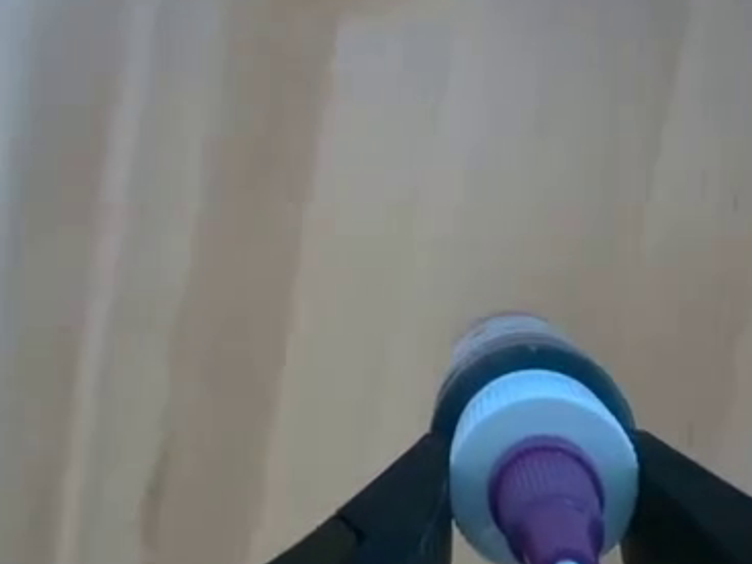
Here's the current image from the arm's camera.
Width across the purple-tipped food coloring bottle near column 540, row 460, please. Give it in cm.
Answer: 3.6
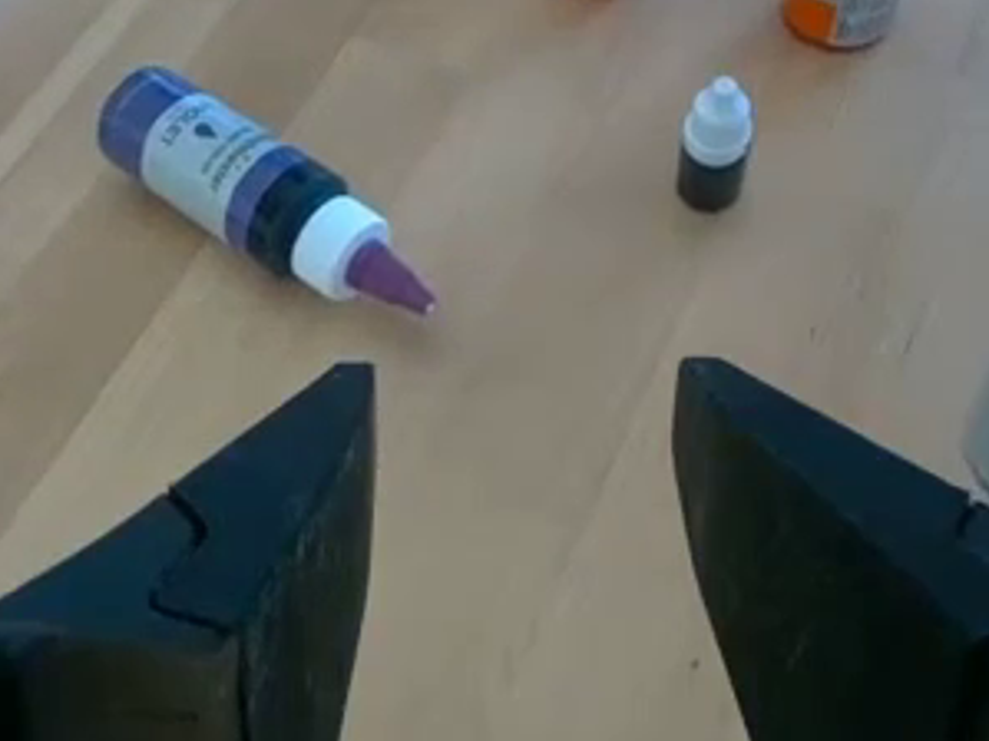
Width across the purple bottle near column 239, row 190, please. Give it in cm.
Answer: 3.3
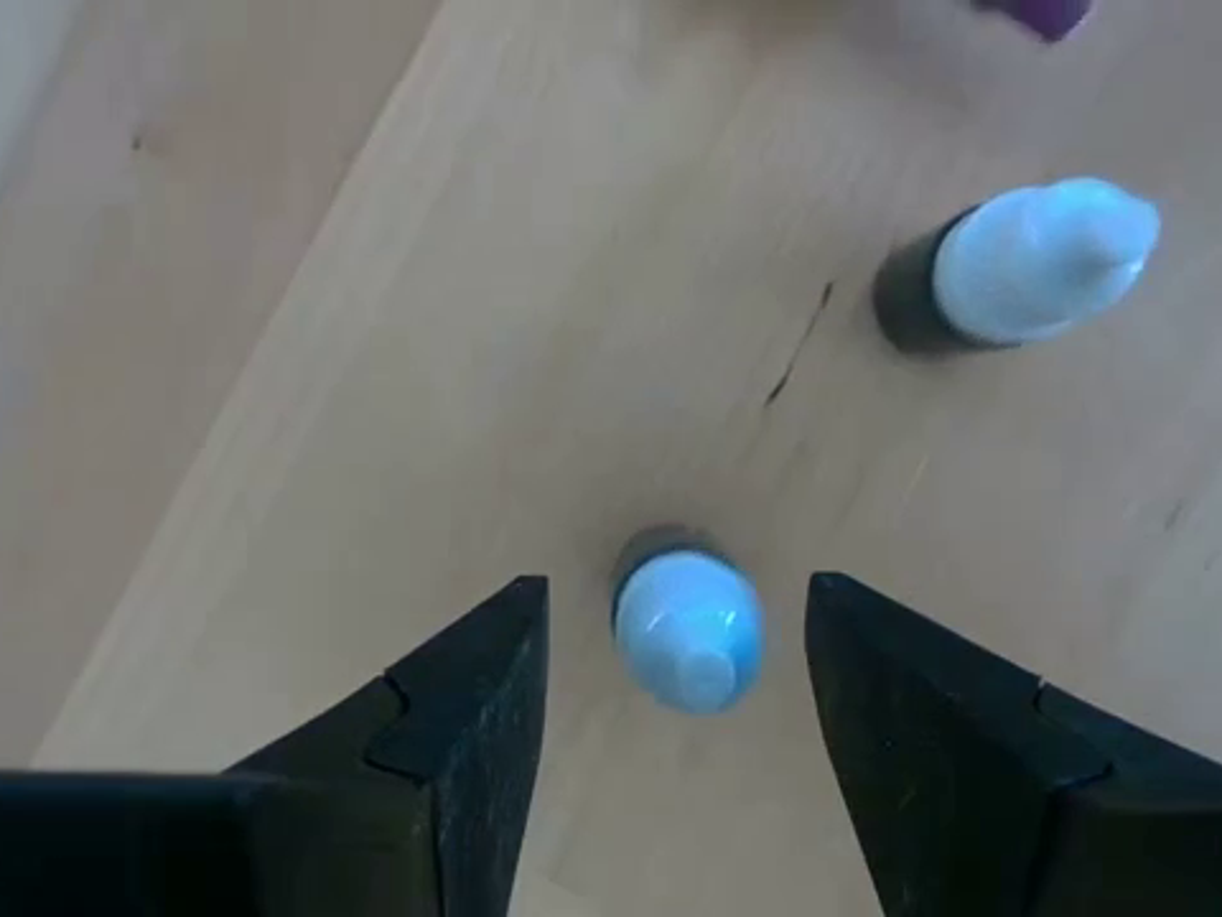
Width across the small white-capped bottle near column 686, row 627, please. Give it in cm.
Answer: 1.8
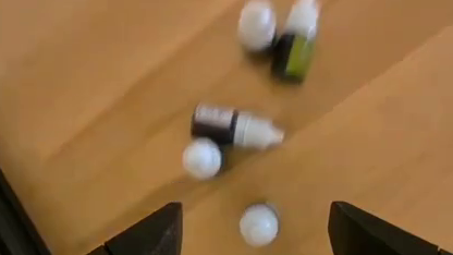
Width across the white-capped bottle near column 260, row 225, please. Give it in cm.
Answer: 2.1
